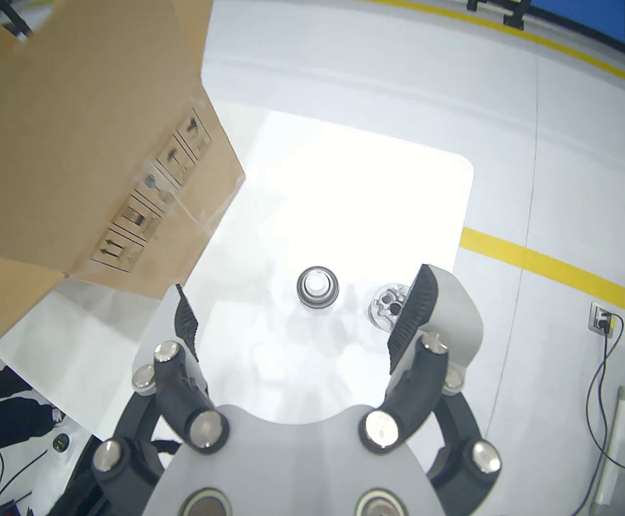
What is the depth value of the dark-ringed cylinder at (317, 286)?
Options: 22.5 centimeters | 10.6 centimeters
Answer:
22.5 centimeters
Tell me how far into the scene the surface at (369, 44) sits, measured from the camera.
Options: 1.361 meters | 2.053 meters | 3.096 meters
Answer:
1.361 meters
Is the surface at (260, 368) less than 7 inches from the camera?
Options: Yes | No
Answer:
No
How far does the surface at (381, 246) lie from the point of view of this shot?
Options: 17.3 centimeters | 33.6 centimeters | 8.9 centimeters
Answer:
33.6 centimeters
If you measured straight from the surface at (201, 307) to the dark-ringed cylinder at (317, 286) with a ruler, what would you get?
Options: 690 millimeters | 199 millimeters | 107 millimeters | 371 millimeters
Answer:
199 millimeters
